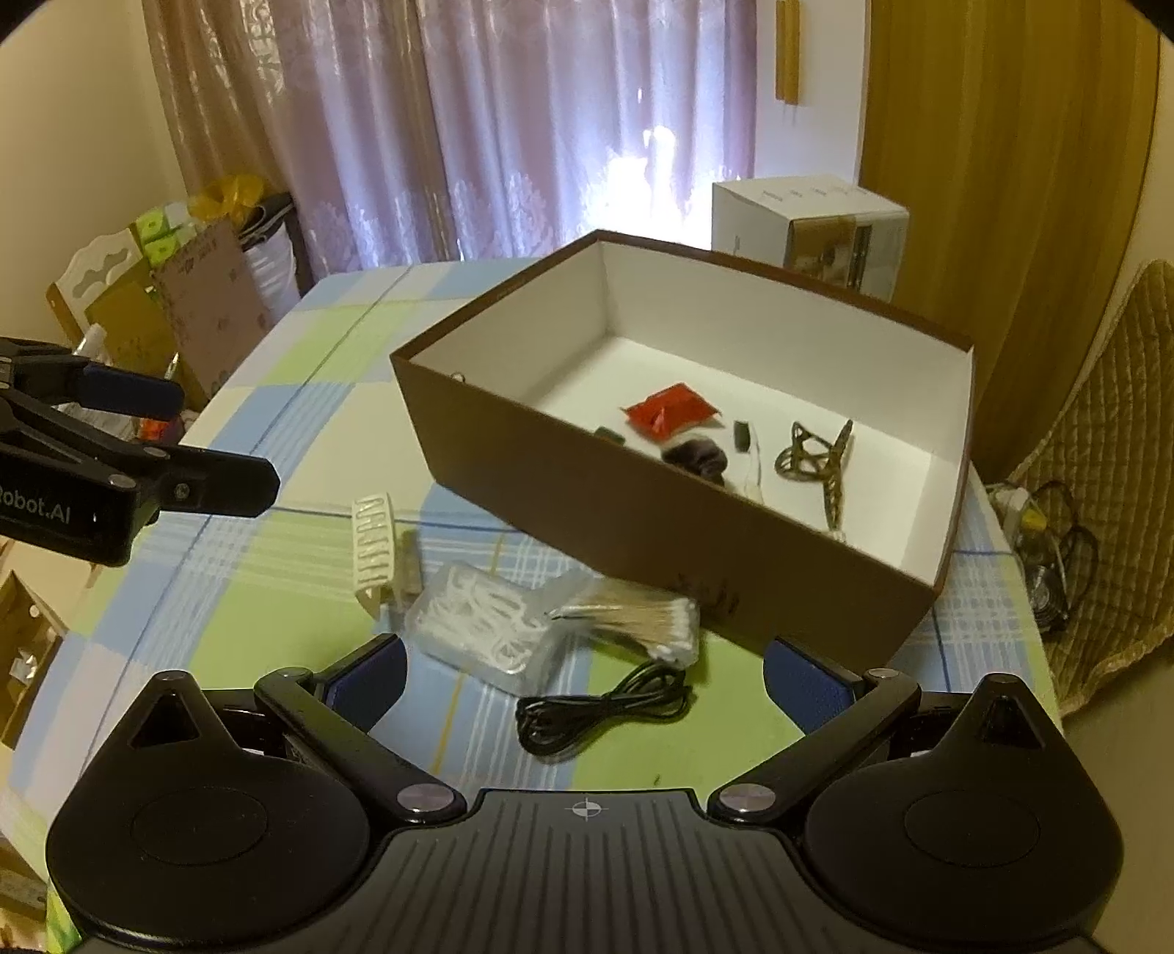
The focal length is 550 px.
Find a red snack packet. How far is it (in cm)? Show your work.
Location: (674, 409)
Endpoints: (635, 429), (700, 397)
Apparent span = sqrt((700 - 635)**2 + (429 - 397)**2) = 72 px
Actual span ~ 5.9 cm
Depth = focal length * actual span / apparent span = 550 * 5.9 / 72 = 45.1 cm
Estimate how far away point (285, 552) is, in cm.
38.5
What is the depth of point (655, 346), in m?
0.51
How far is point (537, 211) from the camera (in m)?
1.40
